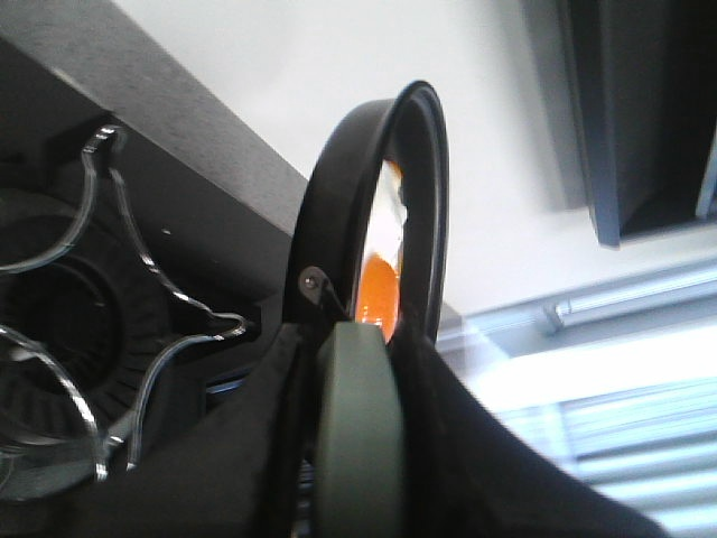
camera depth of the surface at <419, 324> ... 0.288 metres
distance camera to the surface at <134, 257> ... 0.321 metres
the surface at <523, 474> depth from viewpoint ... 0.069 metres
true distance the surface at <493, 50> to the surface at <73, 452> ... 0.443 metres
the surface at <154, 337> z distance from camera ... 0.318 metres
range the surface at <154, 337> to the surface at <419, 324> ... 0.153 metres
